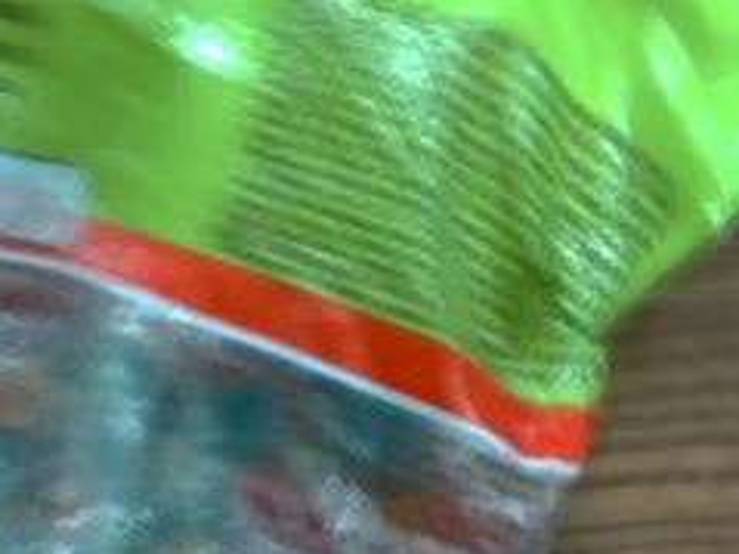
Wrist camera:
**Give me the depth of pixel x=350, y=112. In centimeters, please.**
About 14 cm

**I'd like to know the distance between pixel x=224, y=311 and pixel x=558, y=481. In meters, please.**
About 0.06 m

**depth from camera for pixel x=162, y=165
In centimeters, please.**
About 15 cm

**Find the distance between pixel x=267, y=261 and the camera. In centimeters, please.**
About 15 cm

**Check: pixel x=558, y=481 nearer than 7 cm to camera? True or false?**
False

